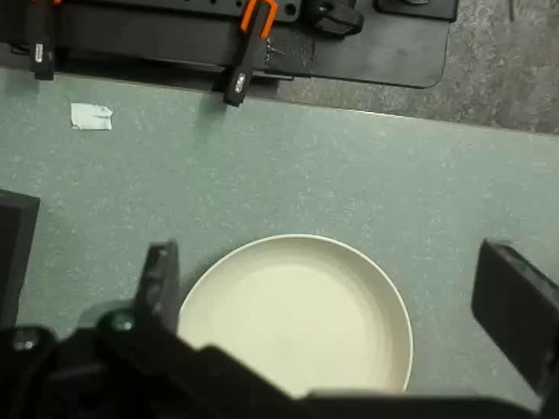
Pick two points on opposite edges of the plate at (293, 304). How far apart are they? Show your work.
Actual size ~ 23.6 cm
Edges: (212, 266), (411, 366)
Size in pixels = sqrt((411 - 212)**2 + (366 - 266)**2) = 223 px
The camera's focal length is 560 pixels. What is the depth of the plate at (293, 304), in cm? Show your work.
Depth = focal length * actual size / size in pixels = 560 * 23.6 / 223 = 59.3 cm
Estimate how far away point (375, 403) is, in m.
0.10
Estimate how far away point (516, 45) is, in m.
1.42
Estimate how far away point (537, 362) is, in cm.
12.9
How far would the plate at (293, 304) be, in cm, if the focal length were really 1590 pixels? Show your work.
Depth = focal length * actual size / size in pixels = 1590 * 23.6 / 223 = 168.3 cm
